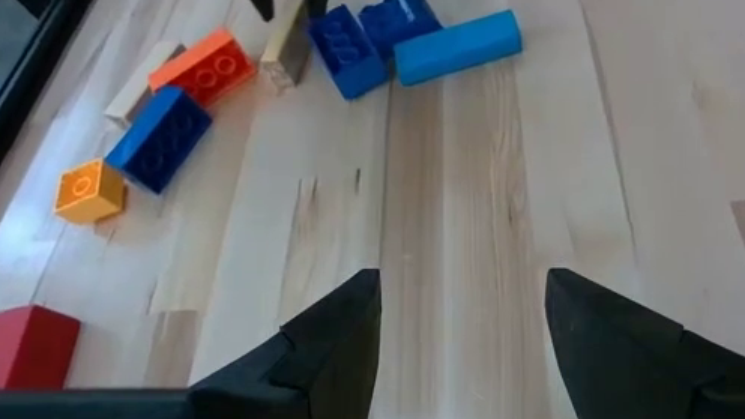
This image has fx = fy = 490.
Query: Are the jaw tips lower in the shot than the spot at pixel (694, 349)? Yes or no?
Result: No.
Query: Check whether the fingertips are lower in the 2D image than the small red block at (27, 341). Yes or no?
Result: No.
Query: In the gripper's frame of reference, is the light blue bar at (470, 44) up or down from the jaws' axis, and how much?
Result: The TCP, moving up or down in gripper coordinates to center on the light blue bar at (470, 44), needs to go 4.9 cm up.
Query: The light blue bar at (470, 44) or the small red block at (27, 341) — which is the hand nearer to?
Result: That would be the light blue bar.
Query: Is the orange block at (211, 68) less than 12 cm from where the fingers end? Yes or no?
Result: No
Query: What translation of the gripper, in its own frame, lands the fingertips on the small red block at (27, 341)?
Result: Move 21.2 cm left, 9.4 cm down and 11.3 cm forward.
